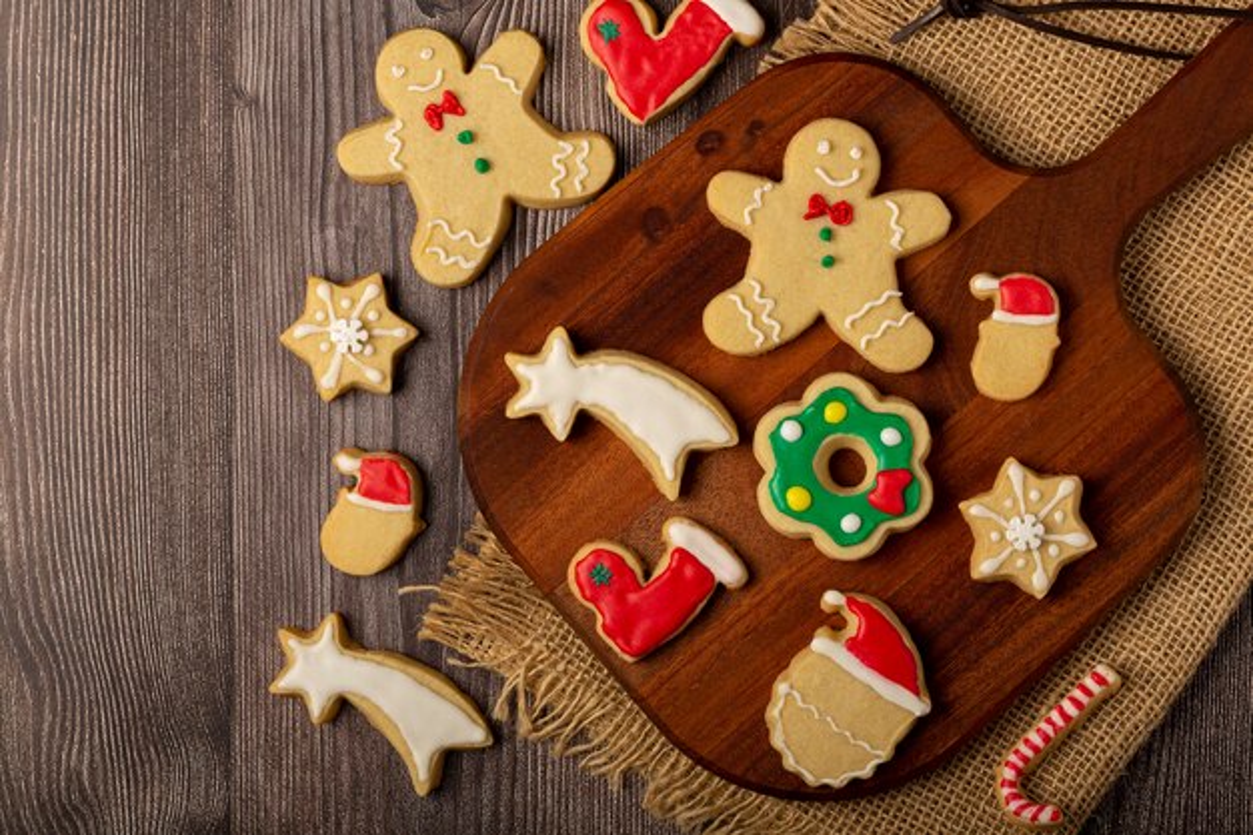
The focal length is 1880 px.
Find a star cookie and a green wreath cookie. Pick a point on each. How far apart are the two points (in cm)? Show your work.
Star cookie: at (1027, 529), depth ≈ 65.4 cm
Green wreath cookie: at (809, 467), depth ≈ 66.2 cm
Offset in the image plane ≈ 7.8 cm
Depth offset = 66.2 − 65.4 = 0.8 cm
Distance = √(offset in the image plane² + depth offset²) = √(7.8² + 0.8²) = 7.8 cm
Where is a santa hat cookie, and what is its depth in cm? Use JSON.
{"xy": [847, 695], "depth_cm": 66.0}
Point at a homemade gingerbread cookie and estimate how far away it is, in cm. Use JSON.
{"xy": [469, 147], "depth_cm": 70.2}
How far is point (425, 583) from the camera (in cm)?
72.2
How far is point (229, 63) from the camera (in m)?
0.732
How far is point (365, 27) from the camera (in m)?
0.721
